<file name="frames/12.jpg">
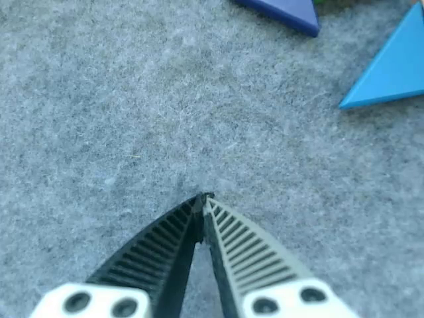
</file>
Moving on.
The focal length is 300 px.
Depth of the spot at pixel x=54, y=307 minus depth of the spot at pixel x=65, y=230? -8.5 cm.
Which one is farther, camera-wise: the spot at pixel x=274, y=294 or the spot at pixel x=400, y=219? The spot at pixel x=400, y=219.
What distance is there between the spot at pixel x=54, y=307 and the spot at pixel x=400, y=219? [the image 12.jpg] 12.2 cm.
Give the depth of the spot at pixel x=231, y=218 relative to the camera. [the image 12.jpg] 10.9 cm.
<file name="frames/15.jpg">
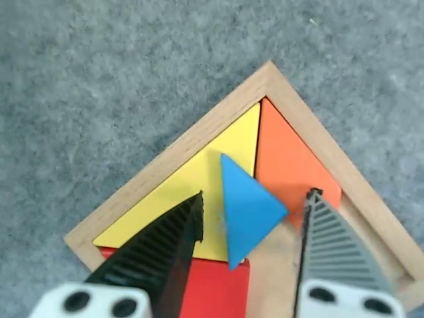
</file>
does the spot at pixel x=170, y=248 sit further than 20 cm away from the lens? No.
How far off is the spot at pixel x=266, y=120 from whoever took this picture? 12.5 cm.
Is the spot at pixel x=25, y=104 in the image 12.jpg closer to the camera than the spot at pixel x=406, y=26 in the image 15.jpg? No.
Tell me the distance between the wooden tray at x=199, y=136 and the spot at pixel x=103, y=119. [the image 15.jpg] 4.8 cm.
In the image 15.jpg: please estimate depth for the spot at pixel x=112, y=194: 14.6 cm.
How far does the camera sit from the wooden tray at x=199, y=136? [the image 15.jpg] 13.0 cm.
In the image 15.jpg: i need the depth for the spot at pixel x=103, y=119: 14.1 cm.
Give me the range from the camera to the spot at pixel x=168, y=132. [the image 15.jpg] 13.9 cm.
